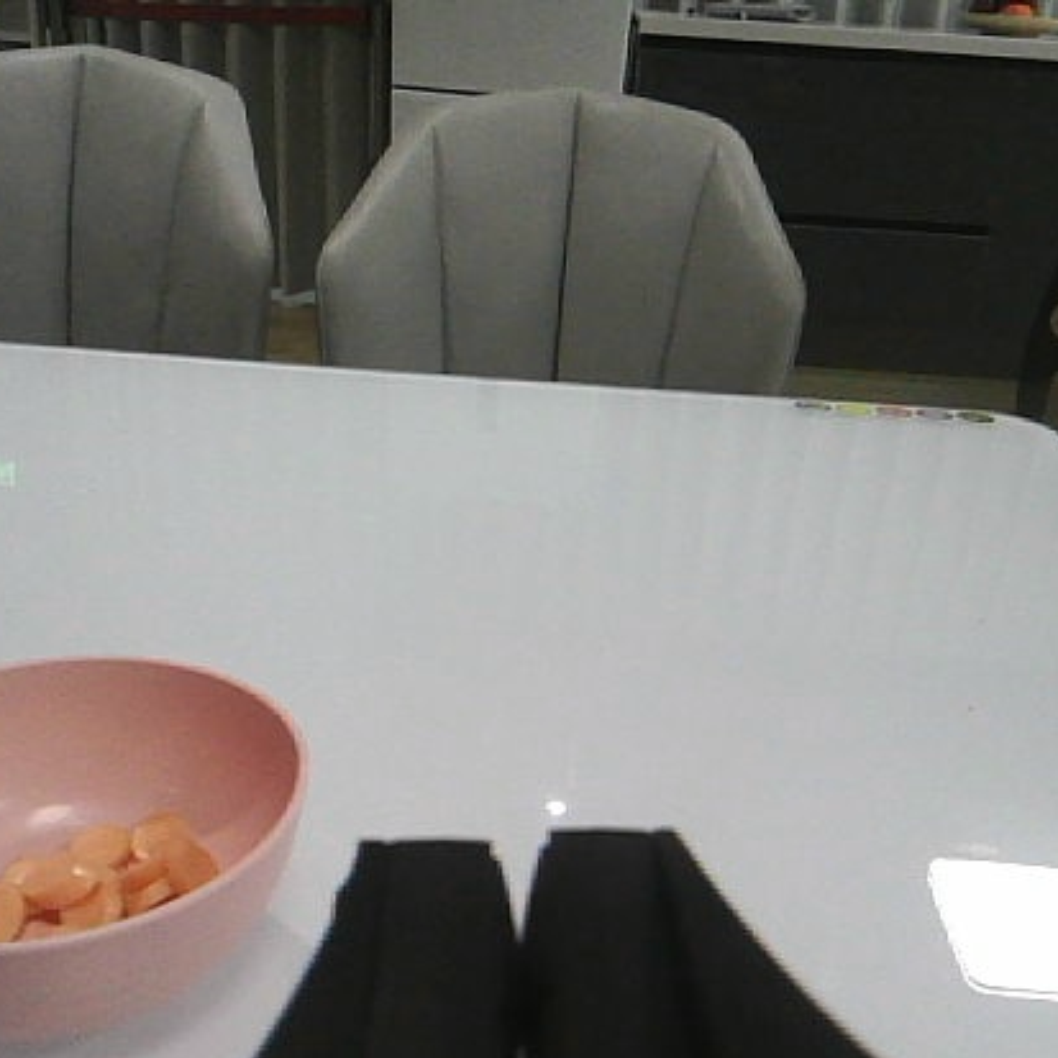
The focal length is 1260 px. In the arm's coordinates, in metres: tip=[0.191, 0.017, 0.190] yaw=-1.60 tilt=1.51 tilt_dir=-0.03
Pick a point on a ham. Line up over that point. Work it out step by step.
Ham: at (90, 879)
Where the gripper would land: (521, 931)
Offset right in the picture ≈ -0.117 m
Offset up in the picture ≈ 0.202 m
Picture right, in the arm's axes = (cos(yaw), sin(yaw)) = (cos(-1.60), sin(-1.60)) = (-0.029, -1.000)
Picture up, in the arm's axes = (-sin(yaw), cos(yaw)) = (1.000, -0.029)
Move = offset right × picture right + offset up × picture up = -0.117 × (-0.029, -1.000) + 0.202 × (1.000, -0.029) = (0.205, 0.111) m
New position = tip + move = (0.191, 0.017) + (0.205, 0.111) = (0.396, 0.128) m
Distance to move = √(0.205² + 0.111²) = 0.233 m
Lined up before moving (within 0.02 m)? 0.233 ≥ 0.02, so no
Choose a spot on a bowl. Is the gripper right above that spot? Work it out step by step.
Bowl: at (39, 849)
Where the gripper would land: (521, 931)
Offset right in the picture ≈ -0.139 m
Offset up in the picture ≈ 0.221 m
Picture right, in the arm's axes = (cos(yaw), sin(yaw)) = (cos(-1.60), sin(-1.60)) = (-0.029, -1.000)
Picture up, in the arm's axes = (-sin(yaw), cos(yaw)) = (1.000, -0.029)
Move = offset right × picture right + offset up × picture up = -0.139 × (-0.029, -1.000) + 0.221 × (1.000, -0.029) = (0.225, 0.133) m
New position = tip + move = (0.191, 0.017) + (0.225, 0.133) = (0.416, 0.150) m
Distance to move = √(0.225² + 0.133²) = 0.261 m
Lined up (within 0.02 m)? 0.261 ≥ 0.02, so no
